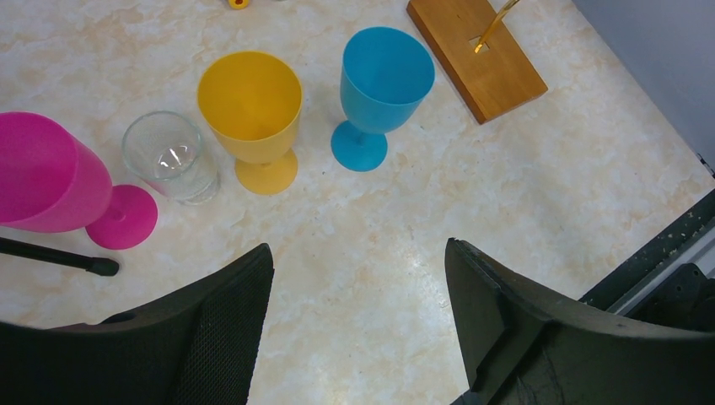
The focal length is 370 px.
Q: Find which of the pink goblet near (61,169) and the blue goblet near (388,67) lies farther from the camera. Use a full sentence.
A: From the camera's viewpoint, the farther of the pink goblet near (61,169) and the blue goblet near (388,67) is the blue goblet.
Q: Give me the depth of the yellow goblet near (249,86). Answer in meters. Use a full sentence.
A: From the lens, the yellow goblet near (249,86) is about 0.334 meters away.
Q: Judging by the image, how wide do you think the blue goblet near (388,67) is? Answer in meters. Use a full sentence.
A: The blue goblet near (388,67) has a width of 0.072 meters.
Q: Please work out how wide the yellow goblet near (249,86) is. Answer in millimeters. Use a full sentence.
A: For the yellow goblet near (249,86), the width is 79 millimeters.
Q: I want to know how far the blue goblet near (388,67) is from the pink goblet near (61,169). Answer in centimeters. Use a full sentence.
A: The pink goblet near (61,169) lies at a distance from the blue goblet near (388,67) of about 31.1 centimeters.
